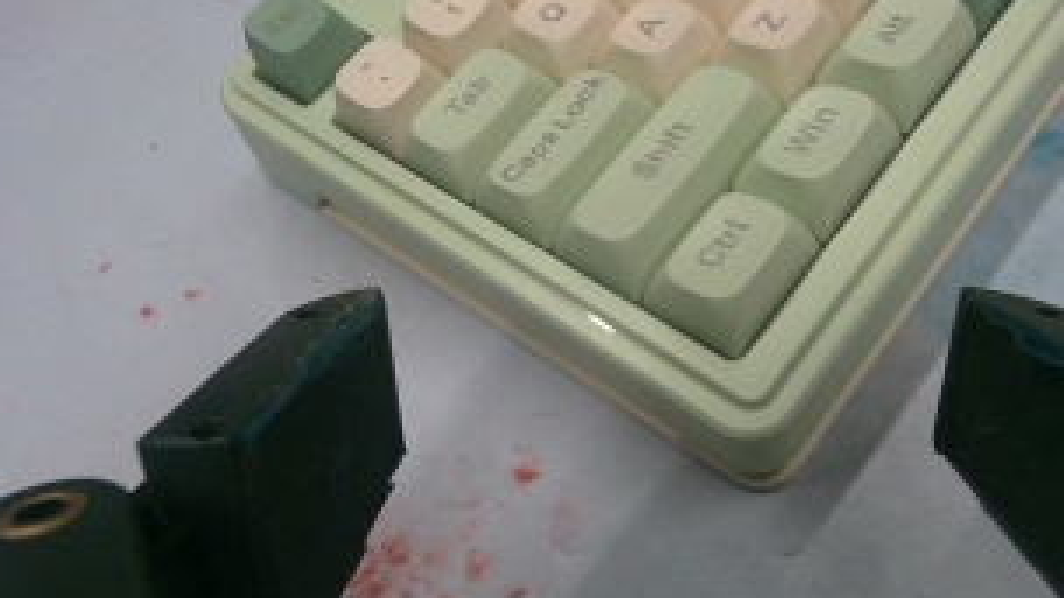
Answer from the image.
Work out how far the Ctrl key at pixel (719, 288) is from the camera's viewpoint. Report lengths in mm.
108 millimetres
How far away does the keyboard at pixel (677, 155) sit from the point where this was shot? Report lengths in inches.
4.7 inches
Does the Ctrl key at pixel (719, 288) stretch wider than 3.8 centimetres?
No
